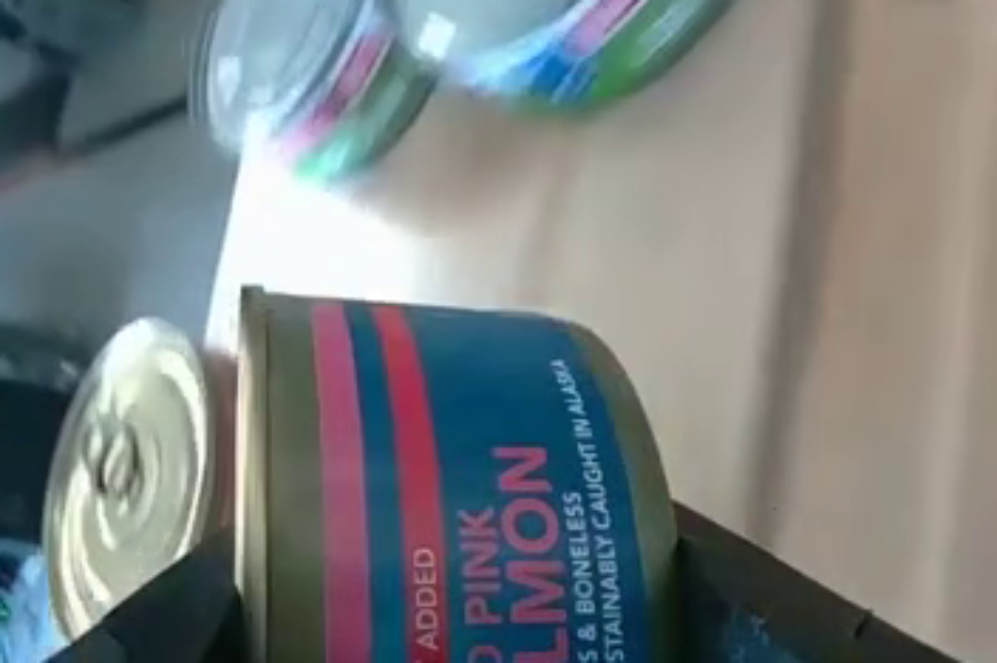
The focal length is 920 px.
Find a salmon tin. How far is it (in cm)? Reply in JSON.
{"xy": [451, 599], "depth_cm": 8.0}
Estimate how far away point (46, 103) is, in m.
3.83
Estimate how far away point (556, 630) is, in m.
0.08
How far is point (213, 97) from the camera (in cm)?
26.6
